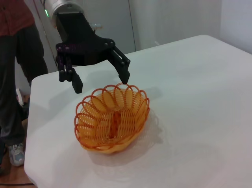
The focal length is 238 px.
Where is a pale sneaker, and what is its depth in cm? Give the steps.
Location: (15, 154)
Endpoints: (15, 144), (19, 166)
Apparent span = sqrt((19 - 15)^2 + (166 - 144)^2) = 22 px
True span ≈ 13.8 cm
Depth = focal length * true span / apparent span = 238 * 13.8 / 22 = 149.3 cm
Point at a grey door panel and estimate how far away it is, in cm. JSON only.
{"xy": [112, 23], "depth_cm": 194.7}
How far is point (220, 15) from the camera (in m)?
0.80
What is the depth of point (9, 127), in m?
1.44
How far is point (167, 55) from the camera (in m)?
0.75
